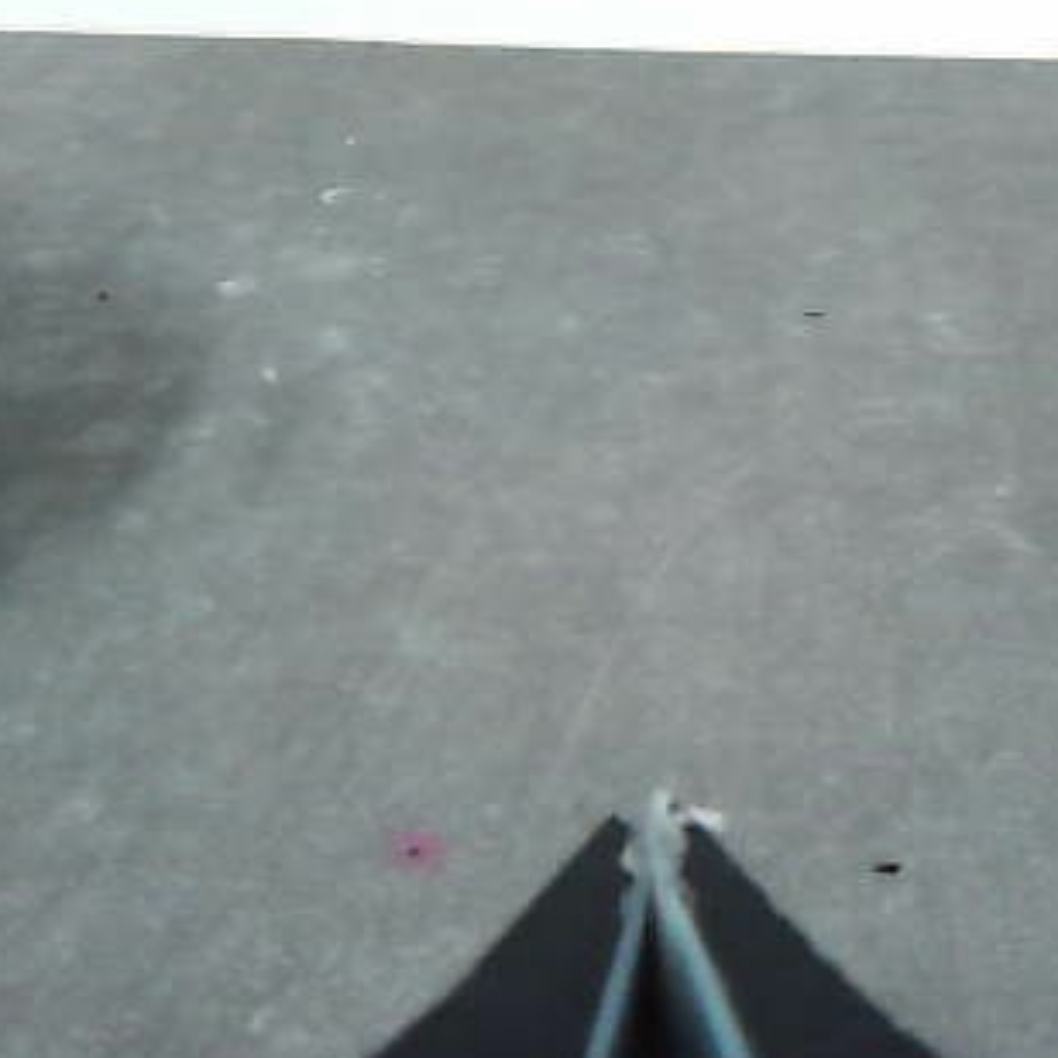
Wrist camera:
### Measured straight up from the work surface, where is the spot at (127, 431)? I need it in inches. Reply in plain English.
It's 0.0 inches up.

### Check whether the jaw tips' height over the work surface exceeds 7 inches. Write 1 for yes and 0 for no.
0.

